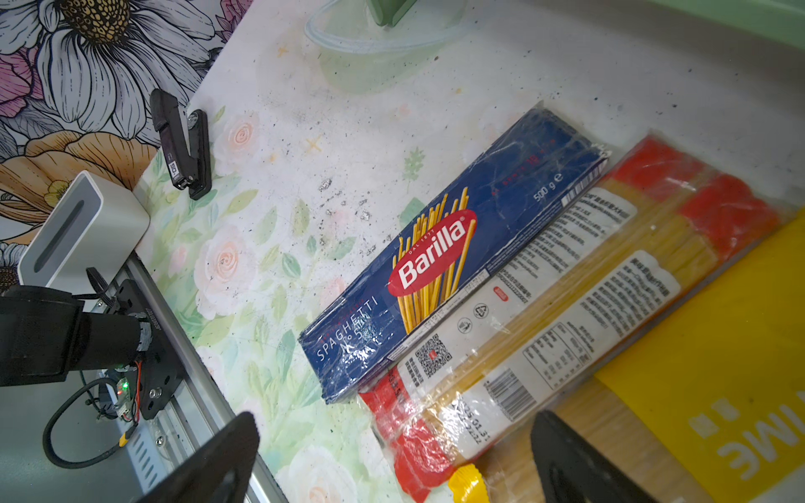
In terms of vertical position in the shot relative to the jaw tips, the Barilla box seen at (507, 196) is further up.
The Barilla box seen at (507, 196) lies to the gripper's right.
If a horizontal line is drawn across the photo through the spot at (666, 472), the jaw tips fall above it.
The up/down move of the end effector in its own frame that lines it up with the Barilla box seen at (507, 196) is 0.038 meters up.
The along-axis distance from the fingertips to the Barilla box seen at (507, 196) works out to 0.138 meters.
